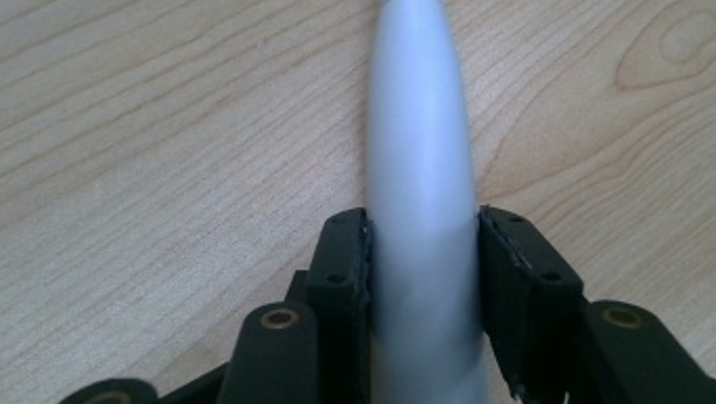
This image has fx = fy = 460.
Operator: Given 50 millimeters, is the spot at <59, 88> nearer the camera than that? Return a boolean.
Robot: false
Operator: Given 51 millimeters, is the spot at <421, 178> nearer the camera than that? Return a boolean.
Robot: false
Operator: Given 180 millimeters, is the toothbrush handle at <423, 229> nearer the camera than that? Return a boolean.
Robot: true
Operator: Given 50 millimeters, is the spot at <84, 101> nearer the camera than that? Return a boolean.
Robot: false
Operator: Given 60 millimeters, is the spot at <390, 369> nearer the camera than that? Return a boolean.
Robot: false
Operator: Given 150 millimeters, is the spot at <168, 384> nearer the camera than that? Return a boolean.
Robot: true
